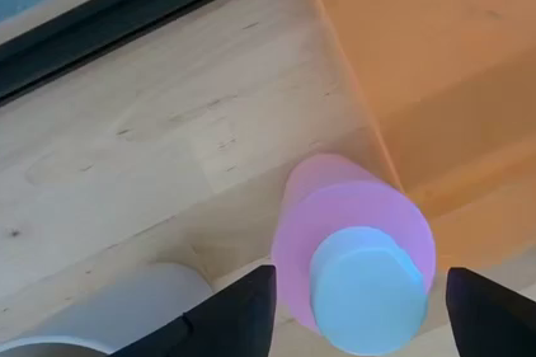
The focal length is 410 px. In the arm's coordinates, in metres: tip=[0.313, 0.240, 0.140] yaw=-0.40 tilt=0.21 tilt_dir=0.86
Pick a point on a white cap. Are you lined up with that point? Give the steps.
White cap: pixel (355, 254)
Going straight down, the gripper lands at: (360, 284)
Gap right in the picture ≈ -0.004 m
Gap up in the picture ≈ 0.011 m
Picture right, in the arm's axes = (cos(yaw), sin(yaw)) = (cos(-0.40), sin(-0.40)) = (0.921, -0.389)
Picture up, in the arm's axes = (-sin(yaw), cos(yaw)) = (0.389, 0.921)
Move = gap right × picture right + gap up × picture up = -0.004 × (0.921, -0.389) + 0.011 × (0.389, 0.921) = (0.001, 0.012) m
New position = tip + move = (0.313, 0.240) + (0.001, 0.012) = (0.314, 0.252) m
Distance to move = √(0.001² + 0.012²) = 0.012 m
Lined up (within 0.02 m)? 0.012 < 0.02, so yes
